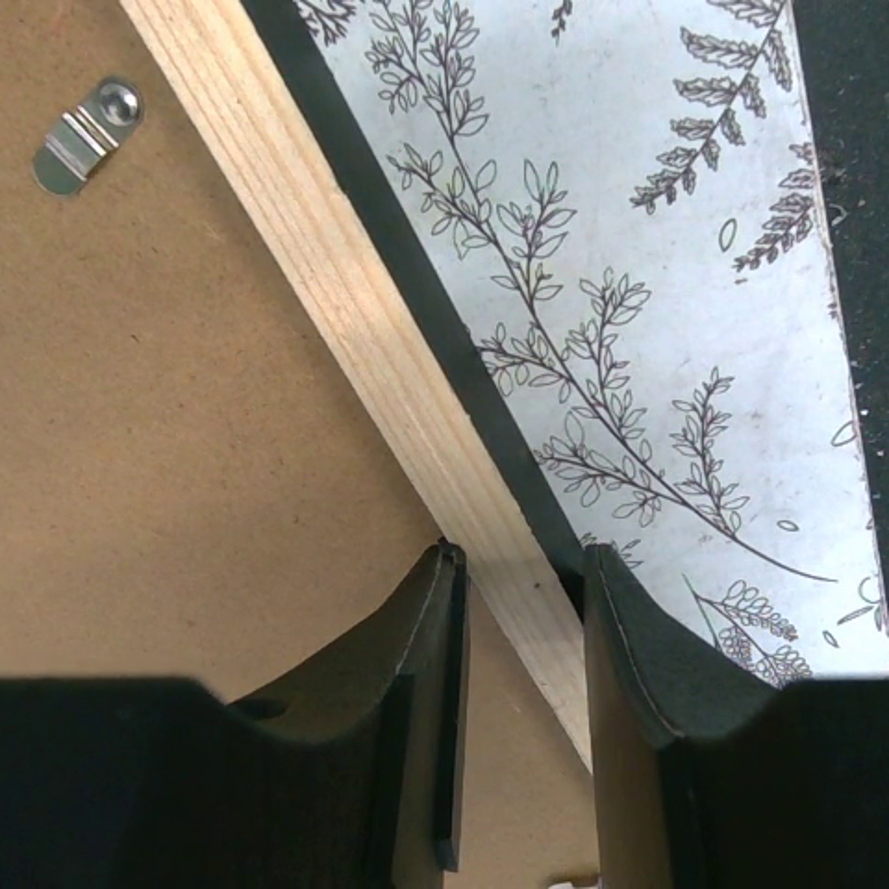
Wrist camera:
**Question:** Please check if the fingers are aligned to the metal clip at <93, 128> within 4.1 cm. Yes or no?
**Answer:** no

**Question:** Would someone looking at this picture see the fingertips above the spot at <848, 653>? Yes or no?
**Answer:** Yes.

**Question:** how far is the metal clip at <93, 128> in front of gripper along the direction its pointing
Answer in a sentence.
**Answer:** Depth-wise, along the approach, the metal clip at <93, 128> lies in front of the fingers by 3.6 cm.

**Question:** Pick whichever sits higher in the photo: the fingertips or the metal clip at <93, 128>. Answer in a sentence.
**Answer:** The metal clip at <93, 128> is higher in the photo.

